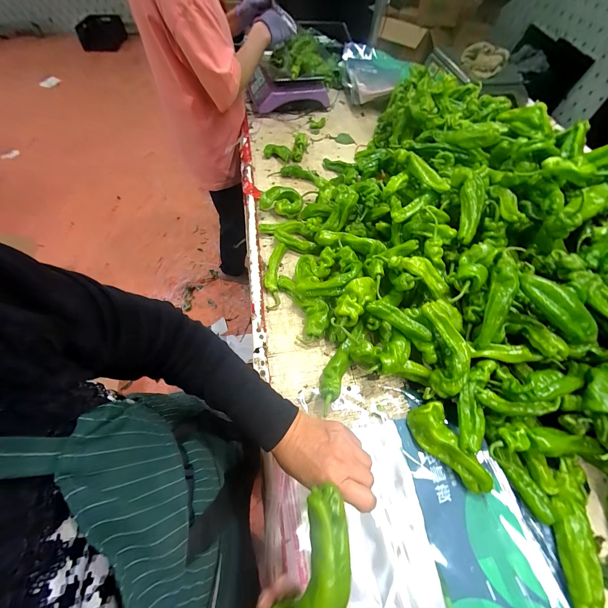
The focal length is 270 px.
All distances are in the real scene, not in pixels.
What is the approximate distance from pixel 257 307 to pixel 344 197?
0.299 m

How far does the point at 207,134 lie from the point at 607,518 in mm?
1298

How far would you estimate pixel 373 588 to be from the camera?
0.335 m

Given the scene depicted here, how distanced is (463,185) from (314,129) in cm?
64.7

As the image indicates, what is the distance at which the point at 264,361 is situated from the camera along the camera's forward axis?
0.488m

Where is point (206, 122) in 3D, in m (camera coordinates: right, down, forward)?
(-0.316, -0.589, 0.872)

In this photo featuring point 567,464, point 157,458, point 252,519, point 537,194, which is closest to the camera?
point 157,458

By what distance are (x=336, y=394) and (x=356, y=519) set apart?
6.59 inches

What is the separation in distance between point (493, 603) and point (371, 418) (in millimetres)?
251

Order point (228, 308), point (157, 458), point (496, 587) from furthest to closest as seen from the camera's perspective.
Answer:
1. point (228, 308)
2. point (496, 587)
3. point (157, 458)

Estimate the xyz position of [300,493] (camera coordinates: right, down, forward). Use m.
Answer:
(-0.004, 0.278, 0.396)

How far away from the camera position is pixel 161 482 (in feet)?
0.808

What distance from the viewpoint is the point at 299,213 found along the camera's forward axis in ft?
2.311

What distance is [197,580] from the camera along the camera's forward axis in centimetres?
28.7

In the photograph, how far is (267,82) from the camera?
0.936m

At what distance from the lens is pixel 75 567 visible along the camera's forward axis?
0.167 meters

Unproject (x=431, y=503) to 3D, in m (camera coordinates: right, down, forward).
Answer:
(0.187, 0.292, 0.394)

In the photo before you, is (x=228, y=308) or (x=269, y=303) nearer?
(x=269, y=303)

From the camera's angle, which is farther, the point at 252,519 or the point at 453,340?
the point at 252,519

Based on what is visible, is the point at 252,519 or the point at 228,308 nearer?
the point at 252,519

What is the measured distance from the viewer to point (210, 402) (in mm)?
329

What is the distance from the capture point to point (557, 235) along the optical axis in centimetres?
45.9

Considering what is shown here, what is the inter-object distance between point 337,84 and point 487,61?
0.559 meters
